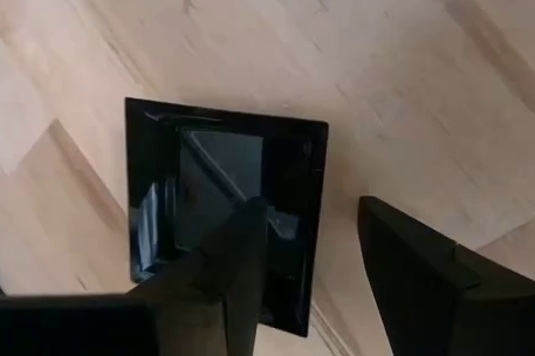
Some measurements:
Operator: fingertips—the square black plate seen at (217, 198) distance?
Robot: 0.030 m
